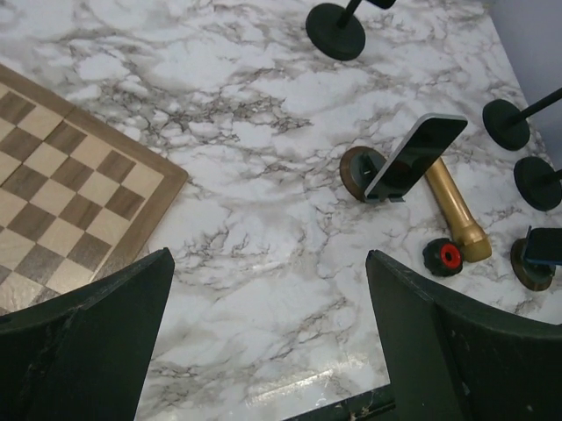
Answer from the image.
Based on the image, should the gripper go right or left to line up with the chessboard at x=86, y=193?
left
Keeping the phone at x=434, y=132 where it is, which way must the chessboard at x=86, y=193 be moved to reach it, right or left?
right
Advancing 30 cm: do the gripper fingertips pass the chessboard at x=86, y=193? Return a boolean.
true
